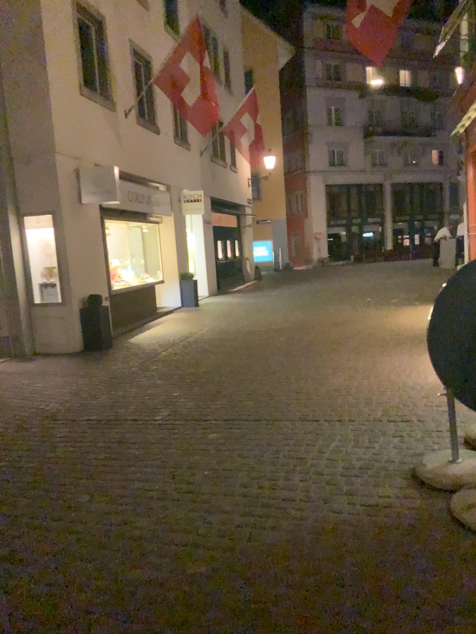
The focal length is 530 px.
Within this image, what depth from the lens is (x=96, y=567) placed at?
2.64 metres

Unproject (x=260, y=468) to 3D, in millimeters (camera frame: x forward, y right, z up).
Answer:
(3566, 159, -1073)

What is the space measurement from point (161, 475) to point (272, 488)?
0.84 m

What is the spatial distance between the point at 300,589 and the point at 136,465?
189 centimetres

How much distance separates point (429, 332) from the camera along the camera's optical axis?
305cm

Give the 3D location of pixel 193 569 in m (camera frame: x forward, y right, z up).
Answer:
(2.51, -0.21, -1.24)

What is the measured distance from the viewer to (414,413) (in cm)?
412

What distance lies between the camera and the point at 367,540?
2.56m

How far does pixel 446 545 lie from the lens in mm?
2457

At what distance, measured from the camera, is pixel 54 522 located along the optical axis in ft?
10.4

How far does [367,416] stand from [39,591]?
269 cm

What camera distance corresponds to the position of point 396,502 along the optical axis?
9.41ft

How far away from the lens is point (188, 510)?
10.2 feet

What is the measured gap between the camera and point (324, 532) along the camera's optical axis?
2.67m

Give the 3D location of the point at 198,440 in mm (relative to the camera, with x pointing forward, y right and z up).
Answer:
(4234, -311, -1054)
